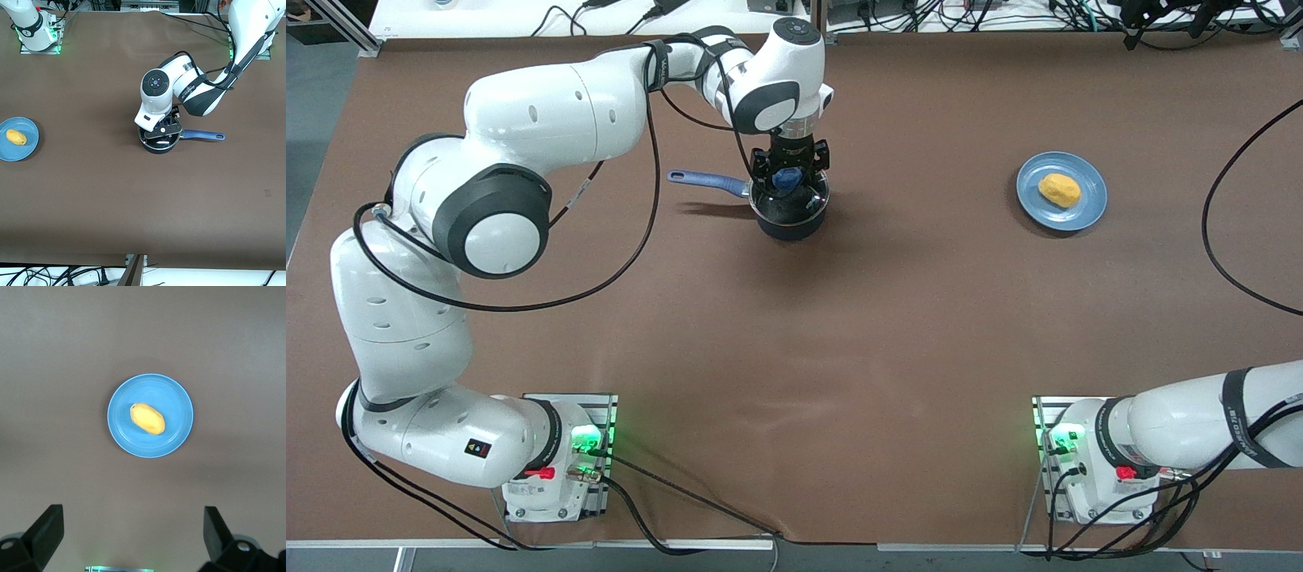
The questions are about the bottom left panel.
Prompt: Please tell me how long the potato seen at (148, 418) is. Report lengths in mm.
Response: 87

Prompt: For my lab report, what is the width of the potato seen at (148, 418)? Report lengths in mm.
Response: 50

